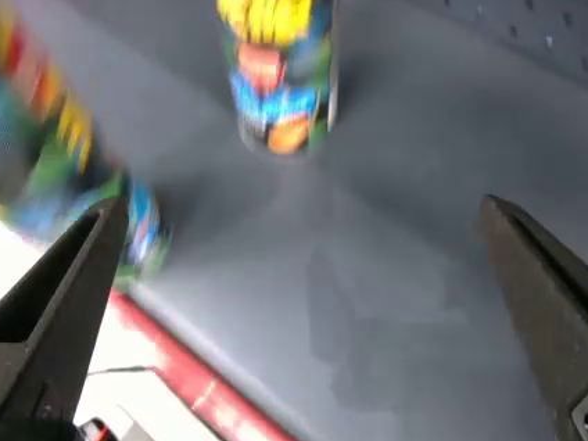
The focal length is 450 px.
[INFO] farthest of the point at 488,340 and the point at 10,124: the point at 488,340
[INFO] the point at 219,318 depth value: 10.5 inches
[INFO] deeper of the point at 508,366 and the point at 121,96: the point at 121,96
